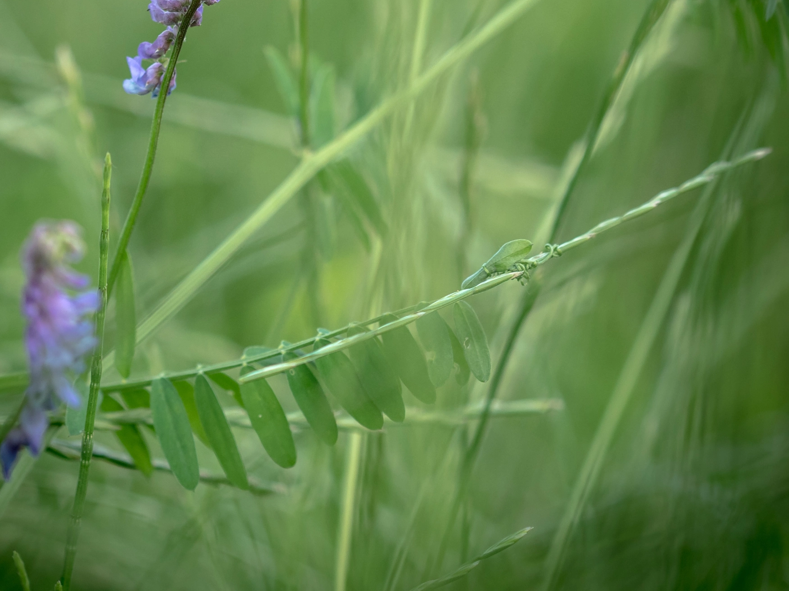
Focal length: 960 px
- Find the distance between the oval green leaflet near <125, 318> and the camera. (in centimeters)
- about 17.4cm
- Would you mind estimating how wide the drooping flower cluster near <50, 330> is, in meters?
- about 0.011m
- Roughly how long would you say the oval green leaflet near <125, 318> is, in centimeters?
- about 2.3cm
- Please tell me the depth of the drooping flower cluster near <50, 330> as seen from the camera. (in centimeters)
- about 15.5cm
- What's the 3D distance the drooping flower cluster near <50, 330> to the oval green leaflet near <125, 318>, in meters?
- about 0.021m
